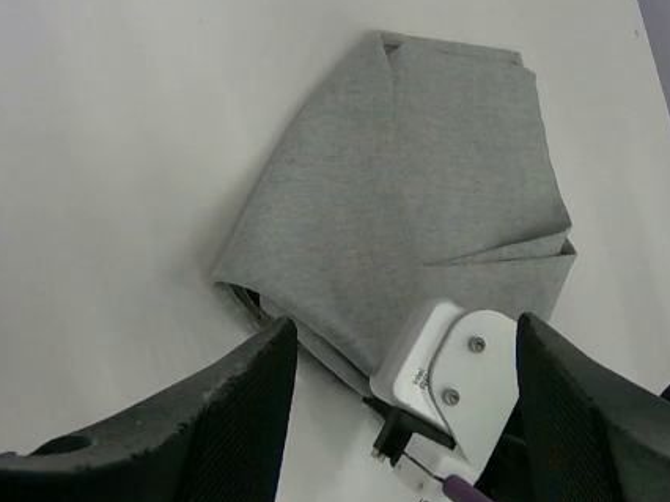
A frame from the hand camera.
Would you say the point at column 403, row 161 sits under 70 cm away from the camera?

Yes

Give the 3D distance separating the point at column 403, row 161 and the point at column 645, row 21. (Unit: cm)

52.4

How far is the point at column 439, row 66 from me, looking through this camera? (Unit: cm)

46.8

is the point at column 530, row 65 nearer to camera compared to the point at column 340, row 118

No

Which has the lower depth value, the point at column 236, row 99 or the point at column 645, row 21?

point at column 236, row 99

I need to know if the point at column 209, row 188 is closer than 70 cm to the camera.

Yes

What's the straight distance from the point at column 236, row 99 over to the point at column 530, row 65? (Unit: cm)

30.8

